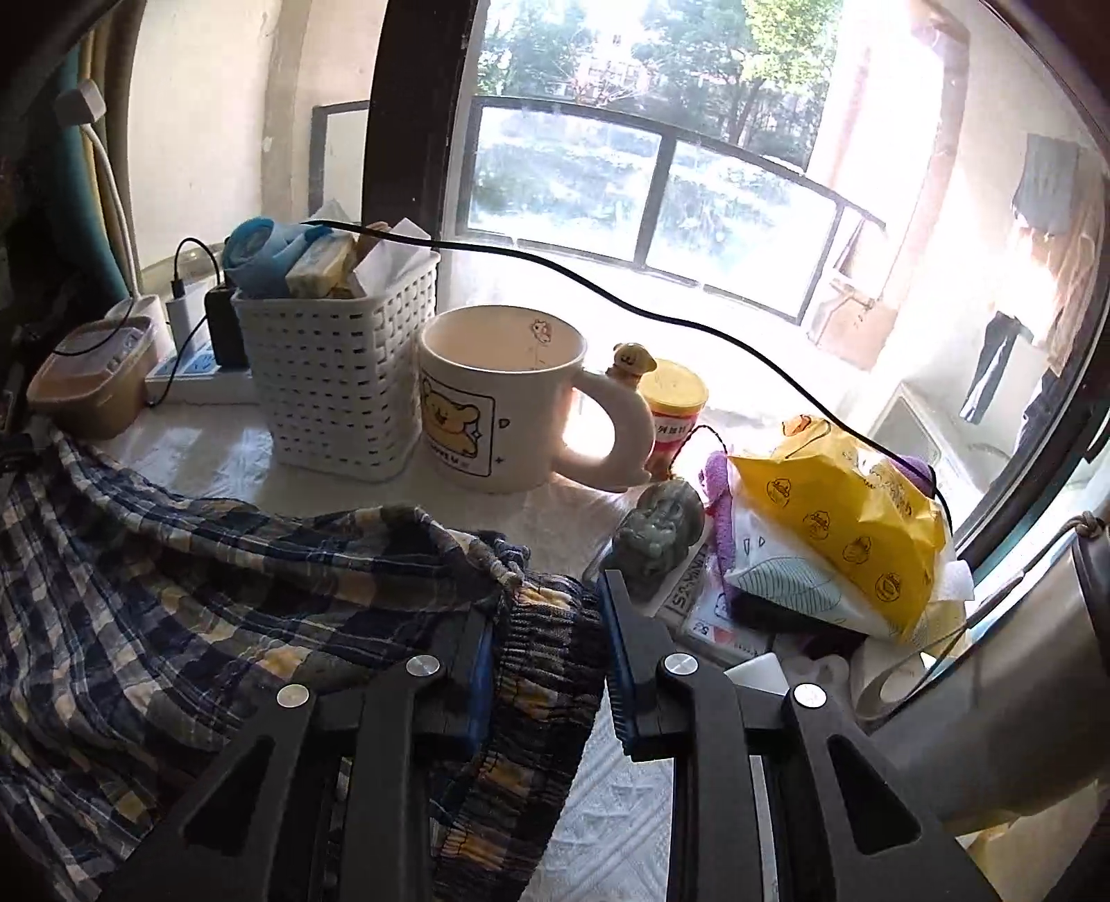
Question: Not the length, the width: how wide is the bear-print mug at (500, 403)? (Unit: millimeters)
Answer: 118 millimeters.

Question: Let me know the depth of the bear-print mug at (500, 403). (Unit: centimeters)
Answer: 20.8 centimeters.

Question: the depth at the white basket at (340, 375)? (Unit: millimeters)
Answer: 194 millimeters.

